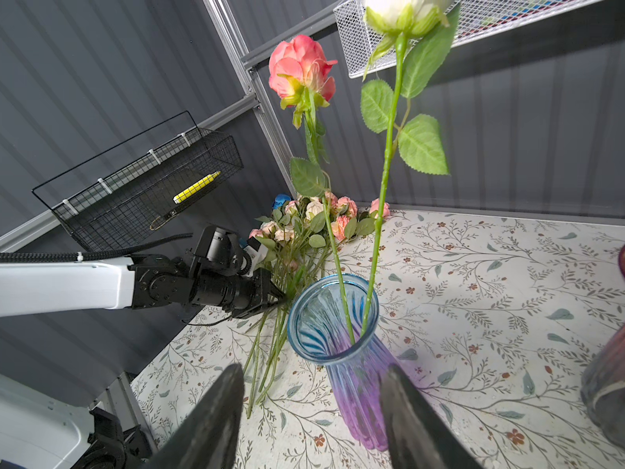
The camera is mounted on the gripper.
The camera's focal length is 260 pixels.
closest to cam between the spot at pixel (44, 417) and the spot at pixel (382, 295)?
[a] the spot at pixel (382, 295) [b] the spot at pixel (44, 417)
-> [b] the spot at pixel (44, 417)
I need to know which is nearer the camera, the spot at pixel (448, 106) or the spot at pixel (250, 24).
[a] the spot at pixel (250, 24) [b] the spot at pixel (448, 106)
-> [b] the spot at pixel (448, 106)
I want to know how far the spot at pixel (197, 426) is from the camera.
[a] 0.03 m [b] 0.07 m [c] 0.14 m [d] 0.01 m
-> [b] 0.07 m
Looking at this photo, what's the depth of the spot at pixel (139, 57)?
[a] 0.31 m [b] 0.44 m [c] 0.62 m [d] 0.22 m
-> [c] 0.62 m
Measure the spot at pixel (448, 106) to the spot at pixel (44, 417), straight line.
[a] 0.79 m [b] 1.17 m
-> [a] 0.79 m
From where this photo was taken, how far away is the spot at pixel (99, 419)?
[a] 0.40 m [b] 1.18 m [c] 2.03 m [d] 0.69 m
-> [a] 0.40 m
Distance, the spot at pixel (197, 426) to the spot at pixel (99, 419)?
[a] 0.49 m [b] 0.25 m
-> [a] 0.49 m
